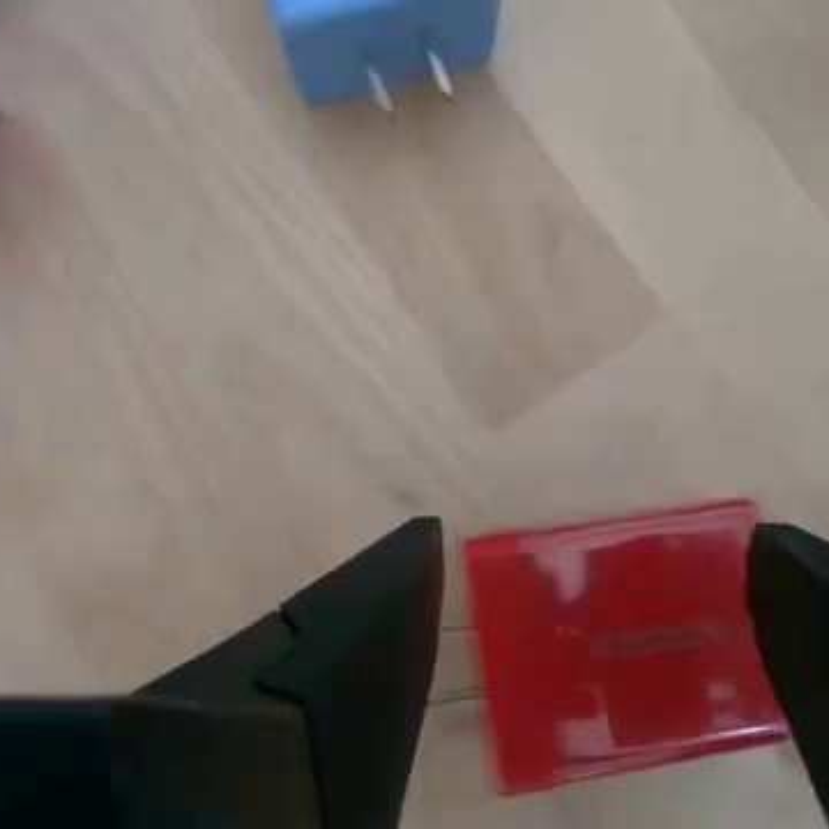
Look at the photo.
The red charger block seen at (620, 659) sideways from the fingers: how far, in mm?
Right by 9 mm.

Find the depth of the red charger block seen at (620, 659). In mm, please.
~142 mm.

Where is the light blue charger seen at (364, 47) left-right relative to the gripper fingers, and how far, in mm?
Left by 43 mm.

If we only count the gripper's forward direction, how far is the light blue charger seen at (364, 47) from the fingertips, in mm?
~73 mm.

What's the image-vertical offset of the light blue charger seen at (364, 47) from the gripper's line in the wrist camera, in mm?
Up by 73 mm.

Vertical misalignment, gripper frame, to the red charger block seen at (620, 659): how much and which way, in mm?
Down by 38 mm.

